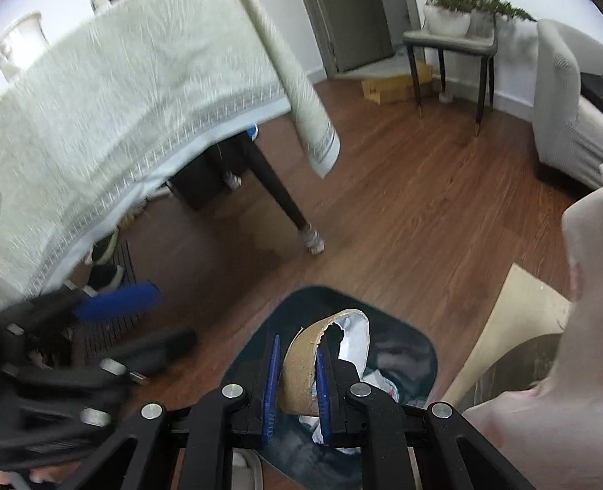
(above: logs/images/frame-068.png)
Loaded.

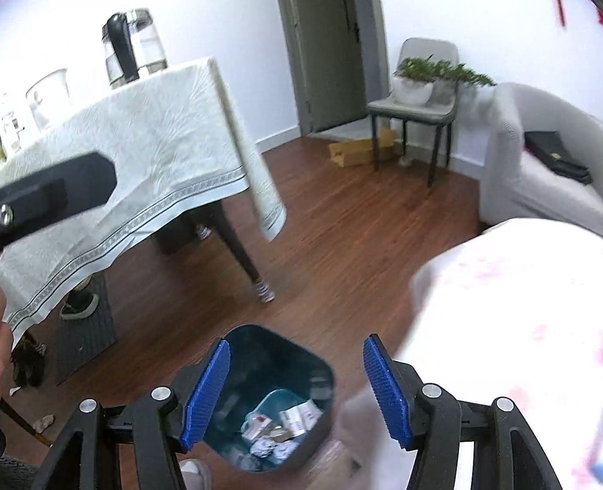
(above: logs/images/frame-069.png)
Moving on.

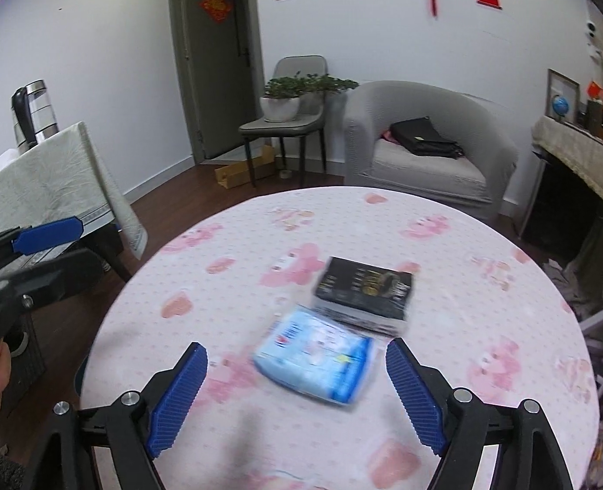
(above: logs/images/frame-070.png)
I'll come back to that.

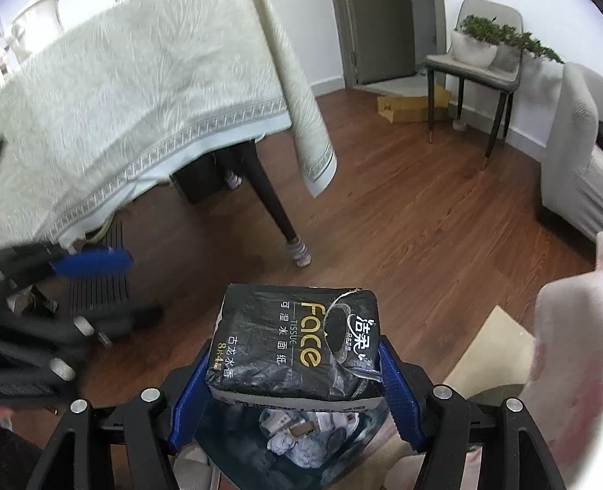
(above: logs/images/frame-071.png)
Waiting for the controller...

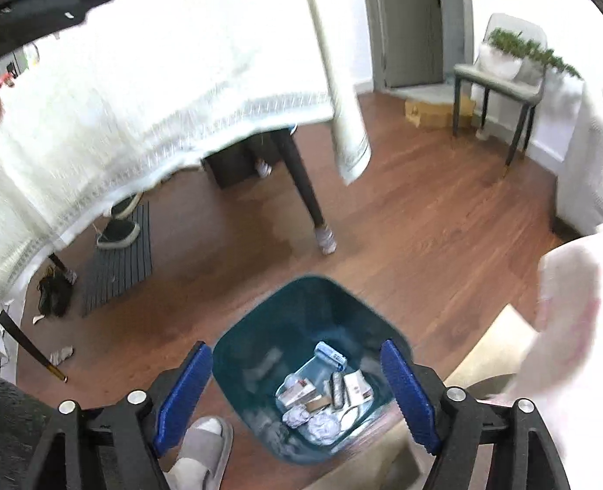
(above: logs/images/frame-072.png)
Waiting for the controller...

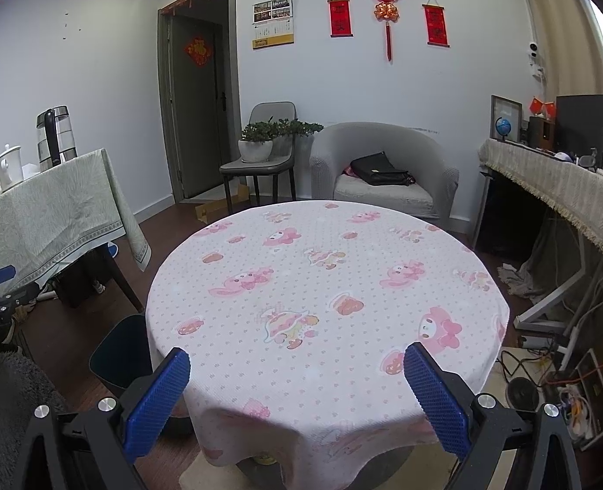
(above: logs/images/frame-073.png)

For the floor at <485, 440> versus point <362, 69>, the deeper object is point <362, 69>.
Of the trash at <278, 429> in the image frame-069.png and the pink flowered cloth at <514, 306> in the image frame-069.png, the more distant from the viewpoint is the trash.
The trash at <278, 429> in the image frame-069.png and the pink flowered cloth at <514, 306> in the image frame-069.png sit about 0.582 metres from each other.
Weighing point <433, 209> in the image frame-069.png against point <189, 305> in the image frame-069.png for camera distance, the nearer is point <189, 305> in the image frame-069.png.
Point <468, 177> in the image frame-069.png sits 1.376 metres from the camera.
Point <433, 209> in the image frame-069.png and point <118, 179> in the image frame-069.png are 1.227 metres apart.
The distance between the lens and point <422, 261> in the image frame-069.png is 0.907 metres.
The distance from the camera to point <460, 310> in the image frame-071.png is 0.582 metres.
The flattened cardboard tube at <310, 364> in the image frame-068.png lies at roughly 0.100 metres from the camera.
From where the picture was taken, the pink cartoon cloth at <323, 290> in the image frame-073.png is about 0.305 metres away.
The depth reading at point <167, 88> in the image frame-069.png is 0.365 metres.
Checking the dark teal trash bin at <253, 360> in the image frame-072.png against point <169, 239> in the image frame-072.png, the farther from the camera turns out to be point <169, 239> in the image frame-072.png.
